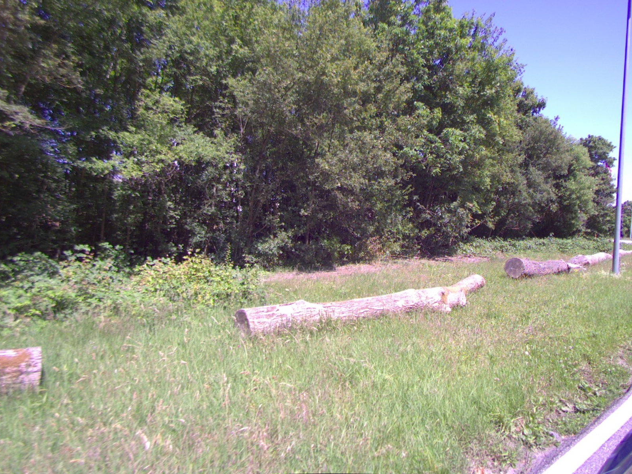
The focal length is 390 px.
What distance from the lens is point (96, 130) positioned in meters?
10.6

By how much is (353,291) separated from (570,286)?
503 centimetres

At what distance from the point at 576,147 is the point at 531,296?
2308 cm

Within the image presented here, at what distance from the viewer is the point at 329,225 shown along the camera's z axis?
13685mm

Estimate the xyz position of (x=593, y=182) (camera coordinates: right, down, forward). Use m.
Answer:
(17.86, -3.39, 24.49)

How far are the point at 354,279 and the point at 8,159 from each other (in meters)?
9.33

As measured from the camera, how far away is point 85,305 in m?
5.74

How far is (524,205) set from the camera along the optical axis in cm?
2296

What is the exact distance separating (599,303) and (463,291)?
8.97 ft

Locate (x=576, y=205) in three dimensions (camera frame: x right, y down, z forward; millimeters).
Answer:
(16557, -1920, 24248)

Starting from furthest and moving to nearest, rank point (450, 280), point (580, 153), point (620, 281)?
1. point (580, 153)
2. point (620, 281)
3. point (450, 280)

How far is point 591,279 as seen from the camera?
9752 millimetres

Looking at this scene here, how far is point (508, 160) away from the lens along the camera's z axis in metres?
18.9

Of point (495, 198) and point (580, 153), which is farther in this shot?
point (580, 153)

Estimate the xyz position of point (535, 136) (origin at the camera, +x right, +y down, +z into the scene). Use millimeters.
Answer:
(12654, -5562, 22016)

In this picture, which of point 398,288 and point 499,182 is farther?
point 499,182

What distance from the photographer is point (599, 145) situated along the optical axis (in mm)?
29095

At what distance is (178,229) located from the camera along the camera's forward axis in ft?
43.5

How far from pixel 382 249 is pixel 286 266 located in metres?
4.85

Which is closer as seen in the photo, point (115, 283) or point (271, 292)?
point (271, 292)

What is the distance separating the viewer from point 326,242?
11.9m

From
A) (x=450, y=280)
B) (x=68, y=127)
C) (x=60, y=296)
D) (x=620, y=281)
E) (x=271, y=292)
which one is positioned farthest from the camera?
(x=68, y=127)

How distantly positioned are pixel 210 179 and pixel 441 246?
10691 mm
